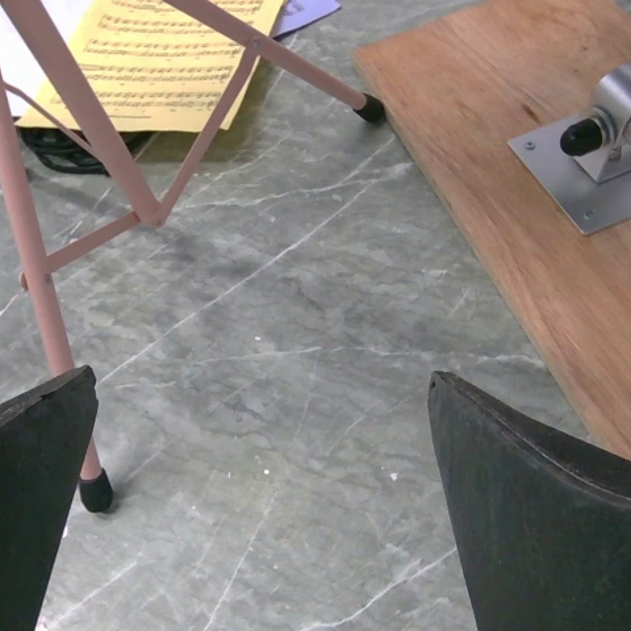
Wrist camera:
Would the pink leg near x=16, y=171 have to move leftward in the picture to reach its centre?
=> no
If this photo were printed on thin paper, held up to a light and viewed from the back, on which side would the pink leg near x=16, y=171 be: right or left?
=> right
